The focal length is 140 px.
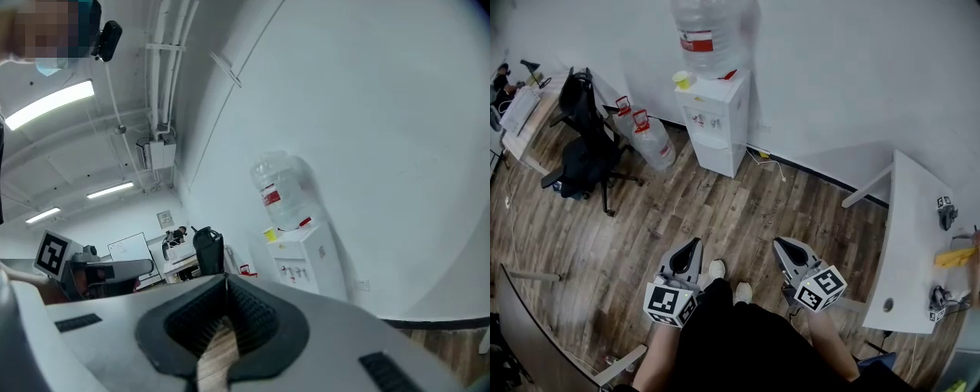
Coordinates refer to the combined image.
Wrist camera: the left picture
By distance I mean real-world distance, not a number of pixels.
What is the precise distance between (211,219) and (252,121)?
1.888 meters

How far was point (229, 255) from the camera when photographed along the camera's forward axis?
2077 mm

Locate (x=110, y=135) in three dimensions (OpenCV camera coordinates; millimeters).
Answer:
(-2529, -1218, 1899)

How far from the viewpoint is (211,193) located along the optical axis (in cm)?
215.6

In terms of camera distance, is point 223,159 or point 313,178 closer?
point 313,178

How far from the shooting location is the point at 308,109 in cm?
71.3

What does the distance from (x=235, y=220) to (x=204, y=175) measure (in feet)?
3.123

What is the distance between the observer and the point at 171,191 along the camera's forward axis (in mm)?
4412

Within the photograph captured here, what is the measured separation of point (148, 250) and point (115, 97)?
3723 mm

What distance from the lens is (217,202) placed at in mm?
2077

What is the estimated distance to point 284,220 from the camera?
0.798 metres

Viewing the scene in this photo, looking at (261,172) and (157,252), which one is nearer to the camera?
(261,172)

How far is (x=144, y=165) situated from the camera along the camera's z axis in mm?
2626

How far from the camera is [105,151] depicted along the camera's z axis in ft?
7.011

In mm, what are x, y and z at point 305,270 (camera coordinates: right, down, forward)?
(341, 407, 701)

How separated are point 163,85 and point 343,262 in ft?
7.939

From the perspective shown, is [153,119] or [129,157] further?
[129,157]
